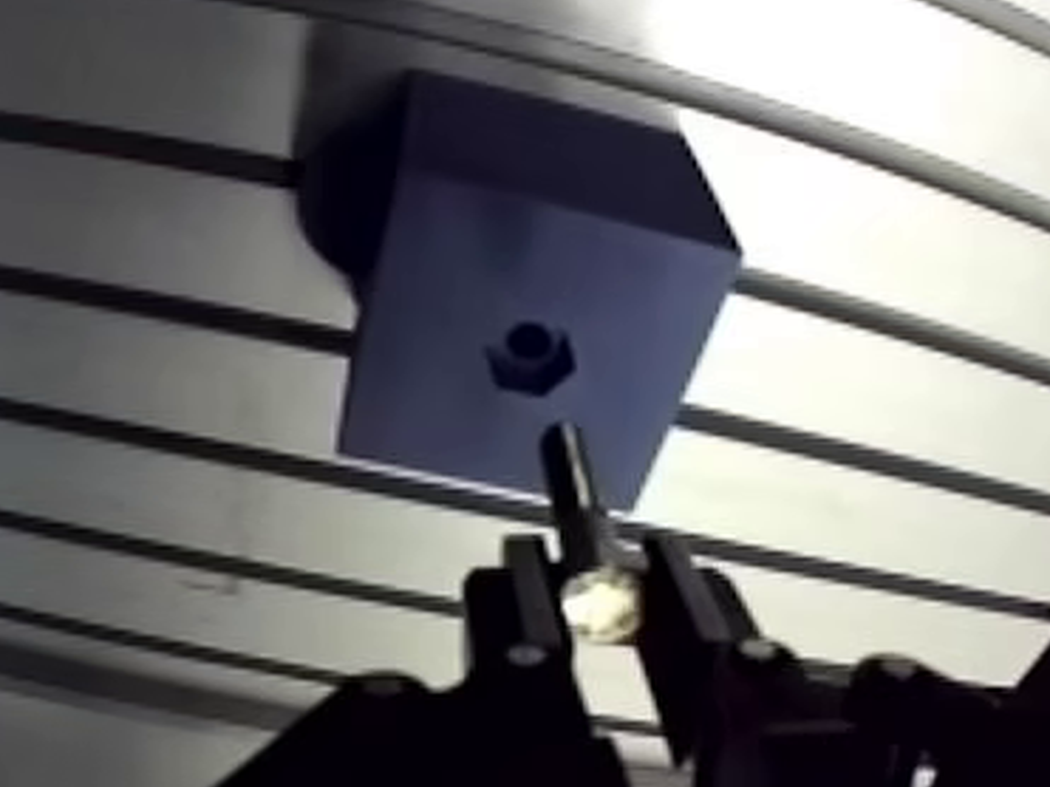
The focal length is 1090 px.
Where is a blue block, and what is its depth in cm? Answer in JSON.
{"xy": [454, 244], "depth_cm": 22.2}
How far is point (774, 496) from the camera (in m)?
0.349
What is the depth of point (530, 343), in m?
0.245
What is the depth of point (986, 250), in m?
0.286
